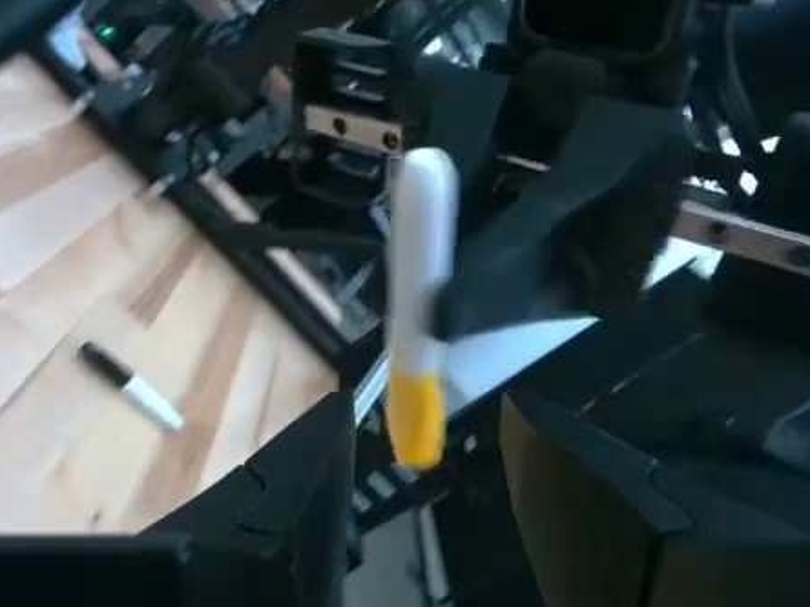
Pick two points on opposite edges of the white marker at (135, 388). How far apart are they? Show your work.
True size ≈ 9.0 cm
Endpoints: (82, 345), (181, 426)
Size in pixels = √((181 − 82)² + (426 − 345)²) = 128 px
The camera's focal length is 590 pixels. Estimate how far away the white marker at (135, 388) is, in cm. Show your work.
Distance from the camera = focal length × true size ÷ size in pixels = 590 × 9.0 ÷ 128 = 41.5 cm
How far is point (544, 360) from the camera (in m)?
3.17
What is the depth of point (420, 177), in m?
0.11
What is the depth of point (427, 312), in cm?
12.3
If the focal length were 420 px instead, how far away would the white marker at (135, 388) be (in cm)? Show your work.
Distance from the camera = focal length × true size ÷ size in pixels = 420 × 9.0 ÷ 128 = 29.5 cm
